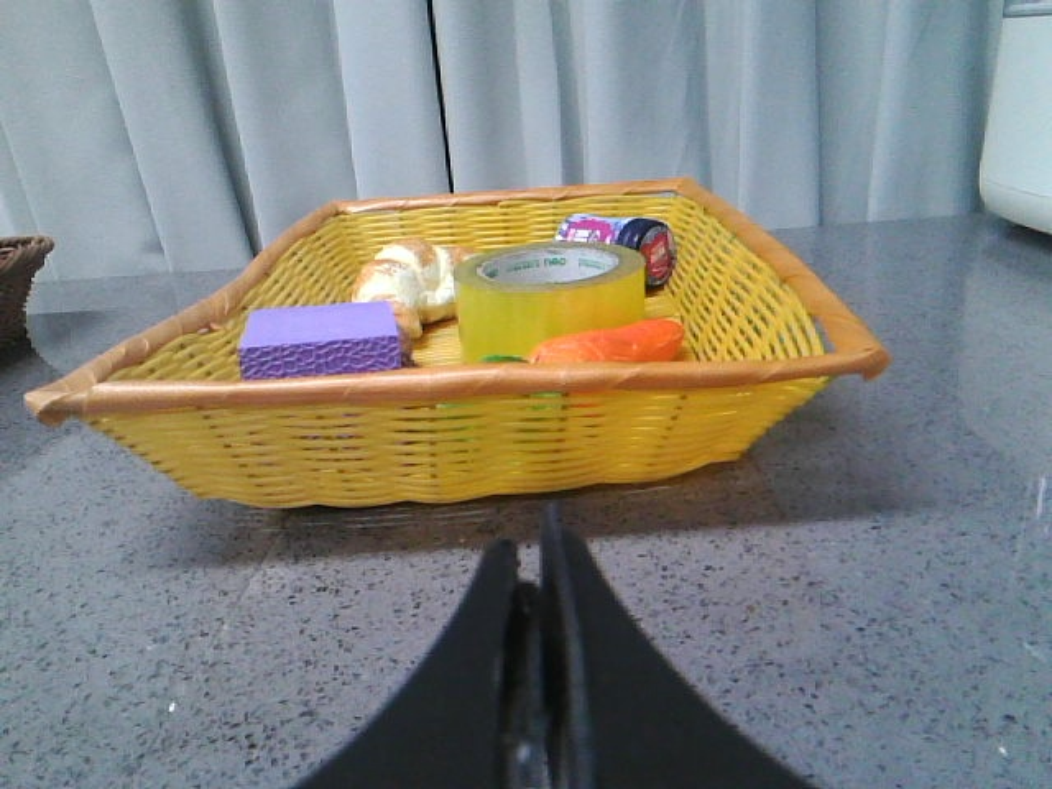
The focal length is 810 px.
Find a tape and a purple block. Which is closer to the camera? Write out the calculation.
Tape: pixel (551, 299), depth ≈ 41.6 cm
Purple block: pixel (321, 341), depth ≈ 30.9 cm
Depths: 30.9 < 41.6
Closer to the camera: purple block
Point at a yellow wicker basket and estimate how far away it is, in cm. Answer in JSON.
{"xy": [462, 431], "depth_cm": 28.0}
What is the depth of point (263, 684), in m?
0.248
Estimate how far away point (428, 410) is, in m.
0.273
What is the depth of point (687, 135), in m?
0.739
